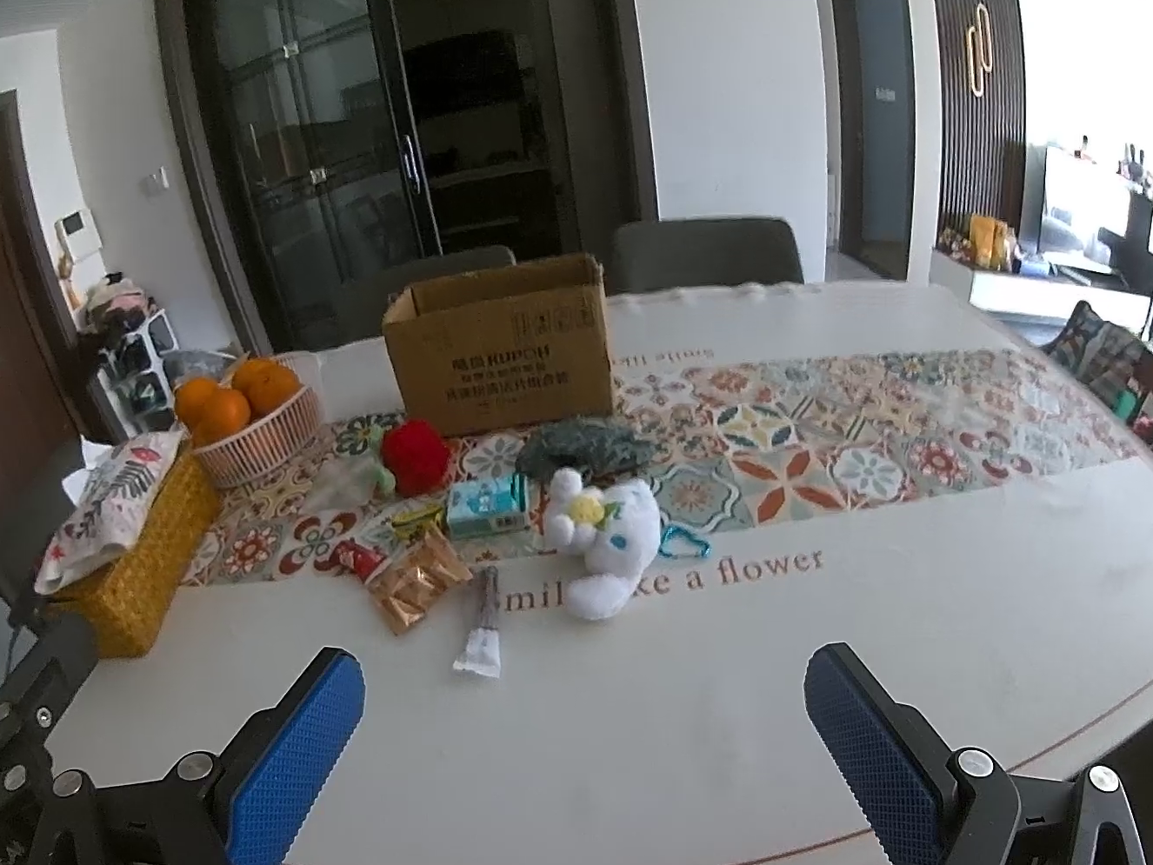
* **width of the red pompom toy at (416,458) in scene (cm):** 6.6
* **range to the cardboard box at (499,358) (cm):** 54.7
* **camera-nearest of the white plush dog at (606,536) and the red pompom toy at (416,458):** white plush dog
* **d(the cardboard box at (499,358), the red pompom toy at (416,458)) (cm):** 13.7
